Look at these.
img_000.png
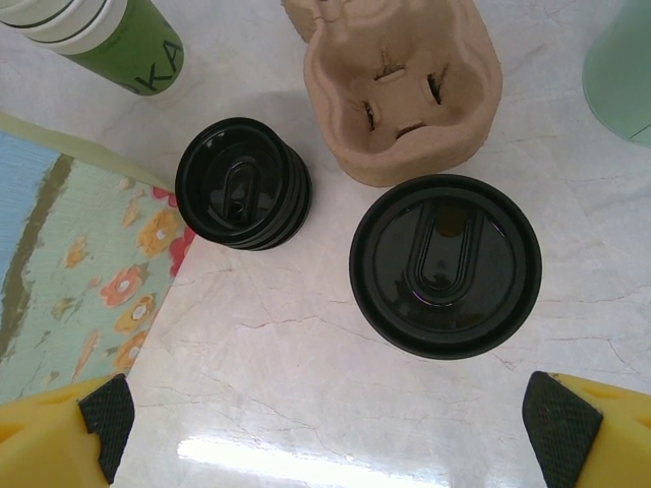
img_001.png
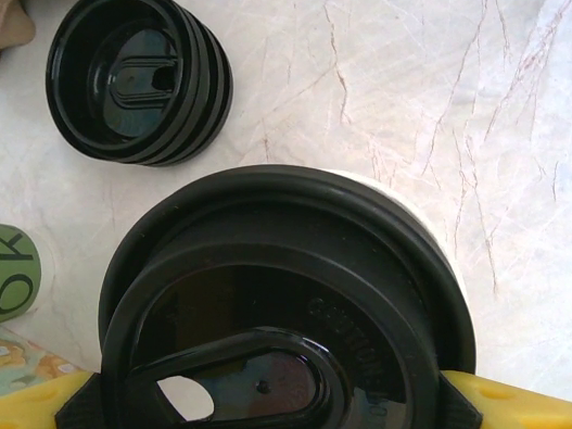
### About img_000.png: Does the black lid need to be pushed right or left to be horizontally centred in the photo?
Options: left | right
left

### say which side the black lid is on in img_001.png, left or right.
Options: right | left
left

